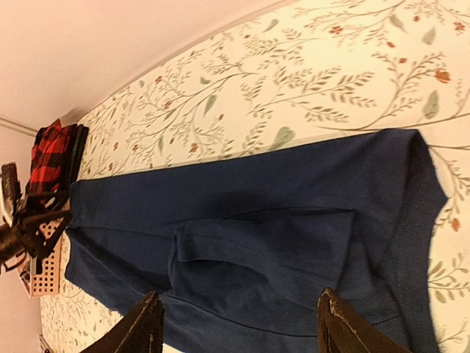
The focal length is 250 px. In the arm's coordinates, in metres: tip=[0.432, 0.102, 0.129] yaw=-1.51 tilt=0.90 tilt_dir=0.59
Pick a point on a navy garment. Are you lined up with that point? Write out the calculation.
Navy garment: at (240, 240)
Where the gripper would land, going straight down: (310, 276)
Offset right in the picture ≈ -0.053 m
Offset up in the picture ≈ 0.031 m
Picture right, in the arm's axes = (cos(yaw), sin(yaw)) = (cos(-1.51), sin(-1.51)) = (0.061, -0.998)
Picture up, in the arm's axes = (-sin(yaw), cos(yaw)) = (0.998, 0.061)
Move = offset right × picture right + offset up × picture up = -0.053 × (0.061, -0.998) + 0.031 × (0.998, 0.061) = (0.028, 0.055) m
New position = tip + move = (0.432, 0.102) + (0.028, 0.055) = (0.460, 0.157) m
Length of the move = √(0.028² + 0.055²) = 0.062 m
Lined up (within 0.02 m)? 0.062 ≥ 0.02, so no
